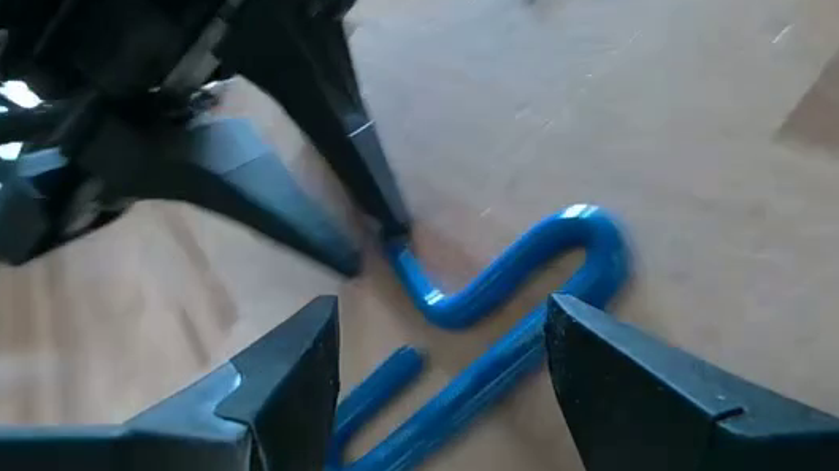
Seen from the wrist camera, the blue handle sits off the gripper axis vertically, at 14 mm up.
The arm's lateral step to align the jaws with the blue handle is 33 mm to the right.
The approach-axis offset between the TCP and the blue handle is 18 mm.
